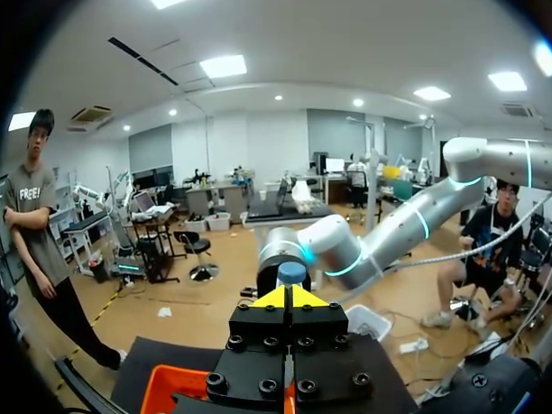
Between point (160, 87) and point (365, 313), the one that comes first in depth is point (365, 313).
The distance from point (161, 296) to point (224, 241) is 1.44 m.
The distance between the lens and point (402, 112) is 3.82 m.
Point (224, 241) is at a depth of 2.90 m.
